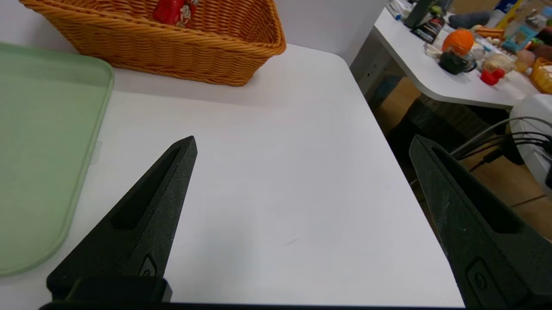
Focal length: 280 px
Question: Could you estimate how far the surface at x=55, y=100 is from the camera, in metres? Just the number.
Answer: 0.309

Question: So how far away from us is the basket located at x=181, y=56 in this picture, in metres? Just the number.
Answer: 0.354

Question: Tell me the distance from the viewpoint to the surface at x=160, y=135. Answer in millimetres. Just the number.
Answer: 325

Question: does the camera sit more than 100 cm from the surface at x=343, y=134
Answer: No

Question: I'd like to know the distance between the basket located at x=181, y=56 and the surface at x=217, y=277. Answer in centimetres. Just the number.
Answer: 26.7

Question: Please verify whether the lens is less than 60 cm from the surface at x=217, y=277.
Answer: Yes

